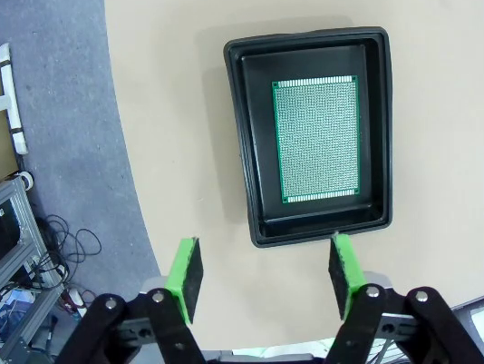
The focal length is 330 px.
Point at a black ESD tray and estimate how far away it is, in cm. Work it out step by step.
Position in the image: (260, 60)
Edges: (239, 144), (390, 122)
Span in pixels = sqrt((390 - 239)**2 + (144 - 122)**2) = 153 px
True span ~ 13.3 cm
Depth = focal length * true span / span in pixels = 330 * 13.3 / 153 = 28.7 cm
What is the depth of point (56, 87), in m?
1.089
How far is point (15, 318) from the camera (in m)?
1.199
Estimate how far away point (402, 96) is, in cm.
29.8
